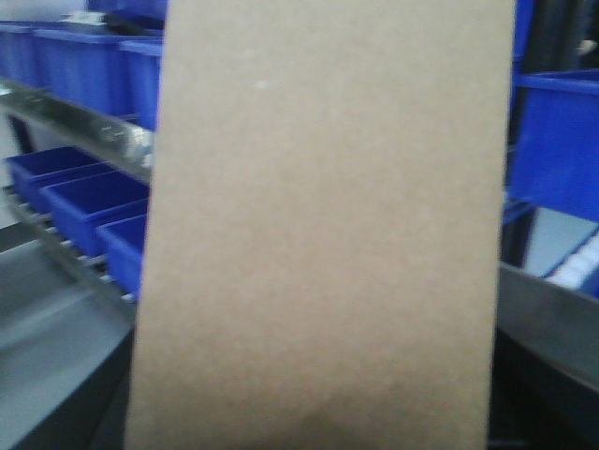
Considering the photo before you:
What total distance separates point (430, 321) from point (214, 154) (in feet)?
0.156

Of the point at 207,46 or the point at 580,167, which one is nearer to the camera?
the point at 207,46

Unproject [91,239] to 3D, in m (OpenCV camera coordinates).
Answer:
(-0.662, 0.094, 1.482)

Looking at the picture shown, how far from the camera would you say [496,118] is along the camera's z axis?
0.081m

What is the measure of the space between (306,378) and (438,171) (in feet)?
0.139

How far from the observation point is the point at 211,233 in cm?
8.1

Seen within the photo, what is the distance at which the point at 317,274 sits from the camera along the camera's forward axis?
0.080 metres

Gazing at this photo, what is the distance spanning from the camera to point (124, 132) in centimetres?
86.7

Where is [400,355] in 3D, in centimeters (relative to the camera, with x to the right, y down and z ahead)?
(1.7, 2.5, 8.1)

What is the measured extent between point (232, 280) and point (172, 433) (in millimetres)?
28

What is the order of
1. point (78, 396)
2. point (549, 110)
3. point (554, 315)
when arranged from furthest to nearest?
point (549, 110), point (554, 315), point (78, 396)

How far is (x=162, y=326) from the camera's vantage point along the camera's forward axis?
82 millimetres

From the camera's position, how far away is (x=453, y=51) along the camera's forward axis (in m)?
0.080

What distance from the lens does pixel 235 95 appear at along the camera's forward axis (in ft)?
0.263

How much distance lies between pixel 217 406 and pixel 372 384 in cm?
2.7

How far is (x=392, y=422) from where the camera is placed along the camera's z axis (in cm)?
7.9

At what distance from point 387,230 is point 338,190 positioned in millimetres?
11

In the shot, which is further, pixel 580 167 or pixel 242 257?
pixel 580 167

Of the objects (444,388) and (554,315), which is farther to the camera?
(554,315)

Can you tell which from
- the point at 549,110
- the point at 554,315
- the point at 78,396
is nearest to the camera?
the point at 78,396

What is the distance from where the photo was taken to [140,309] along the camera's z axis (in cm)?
8.3

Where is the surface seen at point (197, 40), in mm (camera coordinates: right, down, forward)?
(-18, -29, 81)
